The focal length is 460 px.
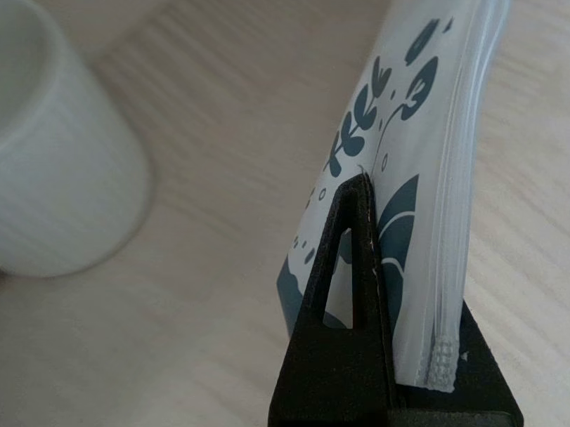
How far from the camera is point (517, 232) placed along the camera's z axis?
222mm

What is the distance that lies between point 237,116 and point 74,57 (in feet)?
0.34

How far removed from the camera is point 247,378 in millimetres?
209

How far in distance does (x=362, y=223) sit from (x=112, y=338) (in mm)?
168

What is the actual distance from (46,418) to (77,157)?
0.381 feet

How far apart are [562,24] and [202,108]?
230 millimetres

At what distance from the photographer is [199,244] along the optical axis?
0.776 feet

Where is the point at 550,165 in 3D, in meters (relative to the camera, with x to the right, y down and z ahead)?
(0.143, -0.026, 0.235)

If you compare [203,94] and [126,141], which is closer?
[126,141]

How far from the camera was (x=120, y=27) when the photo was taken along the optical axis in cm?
30.1

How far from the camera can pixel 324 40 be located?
11.21 inches

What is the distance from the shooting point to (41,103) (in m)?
0.16

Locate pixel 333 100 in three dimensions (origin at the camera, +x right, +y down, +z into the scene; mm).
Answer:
(28, -66, 265)

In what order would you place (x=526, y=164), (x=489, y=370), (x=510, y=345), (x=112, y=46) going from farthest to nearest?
(x=112, y=46) → (x=526, y=164) → (x=510, y=345) → (x=489, y=370)

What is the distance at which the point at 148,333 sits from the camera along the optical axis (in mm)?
222

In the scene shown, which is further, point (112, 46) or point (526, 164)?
point (112, 46)

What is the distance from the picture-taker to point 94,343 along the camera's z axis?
22.3 centimetres

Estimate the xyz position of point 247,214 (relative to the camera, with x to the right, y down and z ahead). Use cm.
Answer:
(-1.9, 0.0, 24.0)

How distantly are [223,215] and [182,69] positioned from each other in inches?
4.03

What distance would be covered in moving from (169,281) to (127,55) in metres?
0.15

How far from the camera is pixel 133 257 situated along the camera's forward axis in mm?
237

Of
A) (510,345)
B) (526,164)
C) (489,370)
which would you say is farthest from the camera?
(526,164)

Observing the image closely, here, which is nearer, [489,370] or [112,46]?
[489,370]
